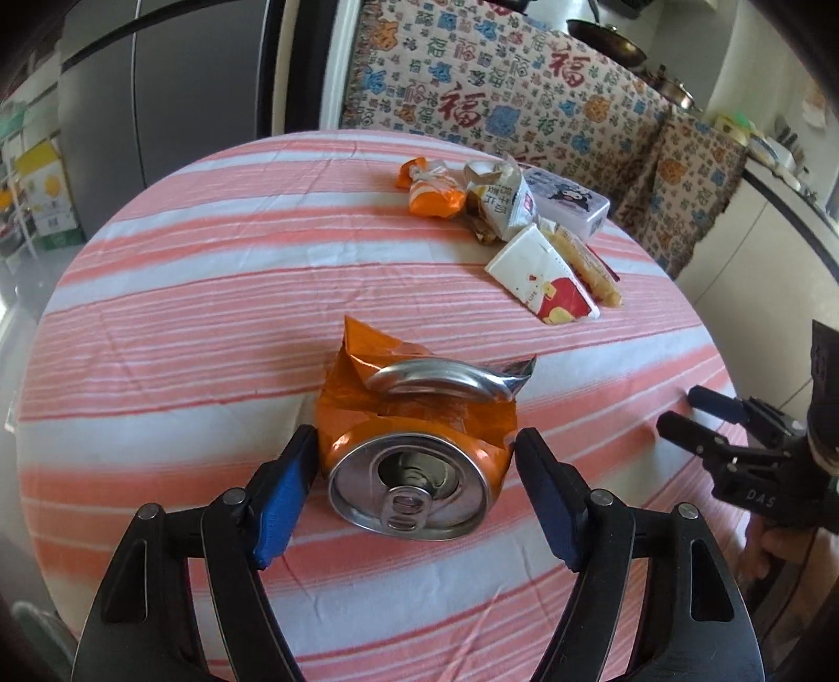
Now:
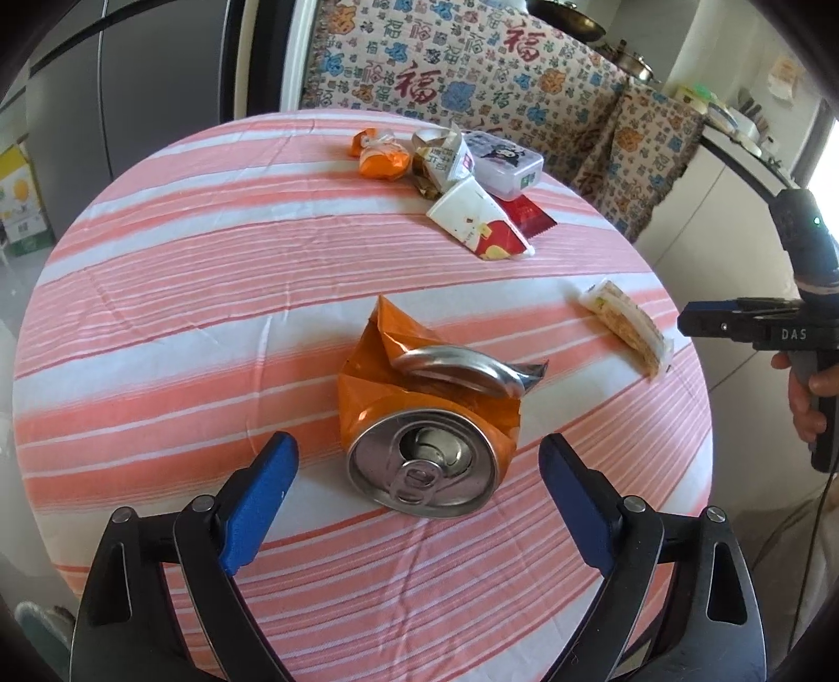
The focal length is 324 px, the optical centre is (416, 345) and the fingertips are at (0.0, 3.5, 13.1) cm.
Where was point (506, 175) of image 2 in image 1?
[578, 221]
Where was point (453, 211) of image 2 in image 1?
[515, 267]
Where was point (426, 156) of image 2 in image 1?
[483, 195]
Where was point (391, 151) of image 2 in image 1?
[446, 189]
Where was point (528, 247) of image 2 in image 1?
[593, 308]
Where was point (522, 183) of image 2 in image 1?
[591, 231]
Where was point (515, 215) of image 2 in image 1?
[578, 269]
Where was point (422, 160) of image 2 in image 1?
[478, 199]
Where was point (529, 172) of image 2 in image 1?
[597, 218]
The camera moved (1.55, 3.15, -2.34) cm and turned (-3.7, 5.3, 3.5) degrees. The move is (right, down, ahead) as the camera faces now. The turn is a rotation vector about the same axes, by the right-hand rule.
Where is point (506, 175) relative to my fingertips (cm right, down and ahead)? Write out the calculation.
Match in image 1: (578, 221)
Lens distortion: too large to triangulate
Estimated depth ≈ 24.6 cm
Right of the camera ≈ 7.9 cm
Down from the camera ≈ -14.8 cm
From the fingertips = (right, down, depth) - fingertips = (7.9, -14.8, 24.6) - (0.0, 3.5, 13.1) = (7.9, -18.3, 11.5) cm
Would closing now pinch that exact spot? no
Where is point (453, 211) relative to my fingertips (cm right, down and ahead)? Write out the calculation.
Match in image 1: (515, 267)
Lens distortion: too large to triangulate
Estimated depth ≈ 22.7 cm
Right of the camera ≈ 2.8 cm
Down from the camera ≈ -10.1 cm
From the fingertips = (right, down, depth) - fingertips = (2.8, -10.1, 22.7) - (0.0, 3.5, 13.1) = (2.8, -13.6, 9.6) cm
Would closing now pinch that exact spot? no
